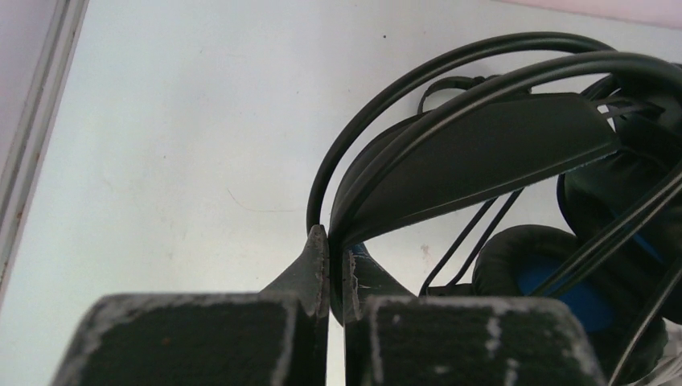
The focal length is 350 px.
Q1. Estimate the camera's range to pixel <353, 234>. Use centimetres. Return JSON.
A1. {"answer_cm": 11.5}

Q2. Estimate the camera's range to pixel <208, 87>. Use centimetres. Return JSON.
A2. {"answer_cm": 48.5}

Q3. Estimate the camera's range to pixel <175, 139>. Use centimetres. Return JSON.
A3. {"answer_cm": 46.1}

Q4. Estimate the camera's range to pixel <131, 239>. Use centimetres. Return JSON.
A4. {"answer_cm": 42.4}

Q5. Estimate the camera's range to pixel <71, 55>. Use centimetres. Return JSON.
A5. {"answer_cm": 47.2}

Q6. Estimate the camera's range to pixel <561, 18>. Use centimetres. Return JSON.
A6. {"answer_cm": 60.3}

